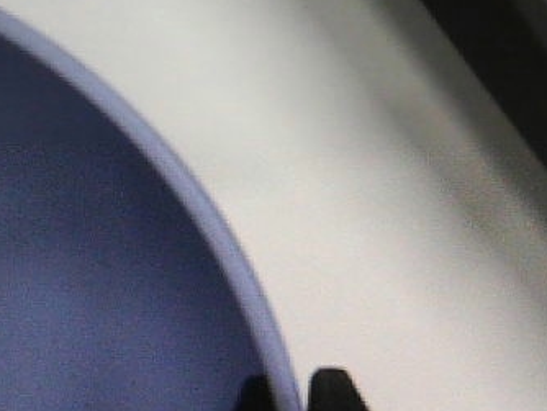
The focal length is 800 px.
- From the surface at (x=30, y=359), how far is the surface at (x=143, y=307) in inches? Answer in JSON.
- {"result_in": 0.9}
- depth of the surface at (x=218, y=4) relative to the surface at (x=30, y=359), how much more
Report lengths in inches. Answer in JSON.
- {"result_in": 5.6}
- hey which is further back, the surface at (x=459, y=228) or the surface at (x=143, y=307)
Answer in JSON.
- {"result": "surface at (x=459, y=228)"}
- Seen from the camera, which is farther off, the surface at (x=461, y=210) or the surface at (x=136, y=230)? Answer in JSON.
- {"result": "surface at (x=461, y=210)"}
